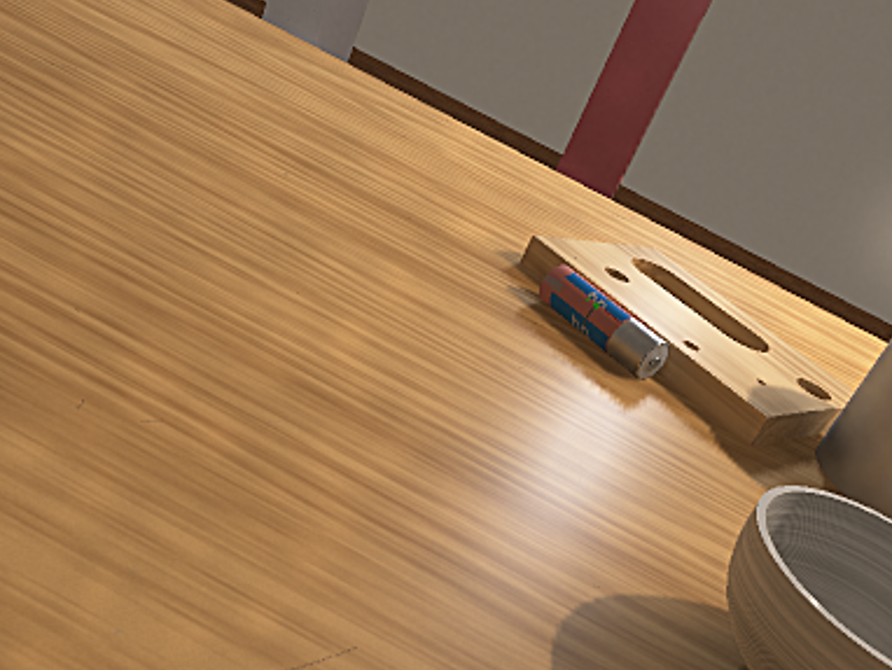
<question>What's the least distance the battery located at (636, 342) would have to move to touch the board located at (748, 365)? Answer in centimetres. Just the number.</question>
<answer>0.8</answer>
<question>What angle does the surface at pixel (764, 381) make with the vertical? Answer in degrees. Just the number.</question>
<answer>90</answer>
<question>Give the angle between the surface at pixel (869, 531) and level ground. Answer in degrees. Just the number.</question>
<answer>87</answer>
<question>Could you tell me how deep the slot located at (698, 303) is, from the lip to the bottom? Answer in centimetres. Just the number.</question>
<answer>1.0</answer>
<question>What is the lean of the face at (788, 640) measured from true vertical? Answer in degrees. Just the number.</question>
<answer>10</answer>
